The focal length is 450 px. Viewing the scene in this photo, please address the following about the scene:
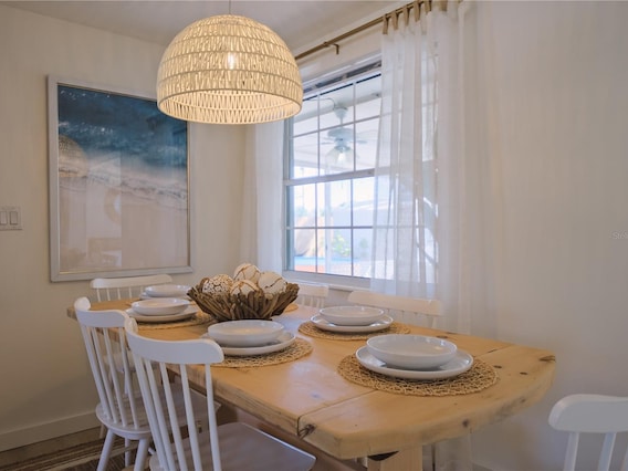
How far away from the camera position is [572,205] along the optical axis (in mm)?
1808

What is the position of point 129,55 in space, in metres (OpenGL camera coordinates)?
(-1.19, 1.16, -2.89)

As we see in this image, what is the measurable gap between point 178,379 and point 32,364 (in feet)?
2.97

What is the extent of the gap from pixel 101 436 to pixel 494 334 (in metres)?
2.10

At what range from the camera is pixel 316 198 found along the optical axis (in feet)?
10.2

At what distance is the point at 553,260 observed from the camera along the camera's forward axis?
1.87m

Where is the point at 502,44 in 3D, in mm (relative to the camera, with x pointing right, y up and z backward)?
(828, 839, -2018)

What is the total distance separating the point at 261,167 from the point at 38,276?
60.8 inches

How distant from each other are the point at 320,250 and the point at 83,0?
6.58ft

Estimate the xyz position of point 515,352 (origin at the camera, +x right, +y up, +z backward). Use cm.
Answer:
(58, -34, -133)

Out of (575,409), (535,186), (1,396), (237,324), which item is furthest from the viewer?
(1,396)

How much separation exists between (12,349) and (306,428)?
7.50 ft

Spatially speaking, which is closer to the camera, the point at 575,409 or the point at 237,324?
the point at 575,409

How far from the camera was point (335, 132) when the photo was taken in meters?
2.96

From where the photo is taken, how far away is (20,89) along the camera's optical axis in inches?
96.9

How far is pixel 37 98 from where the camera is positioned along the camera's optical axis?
99.1 inches

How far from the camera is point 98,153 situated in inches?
107

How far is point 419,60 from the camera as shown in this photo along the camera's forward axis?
221 cm

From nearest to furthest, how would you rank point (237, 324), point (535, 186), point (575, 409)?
point (575, 409)
point (237, 324)
point (535, 186)

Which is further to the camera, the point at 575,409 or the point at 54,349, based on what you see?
the point at 54,349

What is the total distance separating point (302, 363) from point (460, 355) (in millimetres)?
421

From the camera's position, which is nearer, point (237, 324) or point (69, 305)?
point (237, 324)

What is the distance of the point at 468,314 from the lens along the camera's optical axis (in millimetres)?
2045
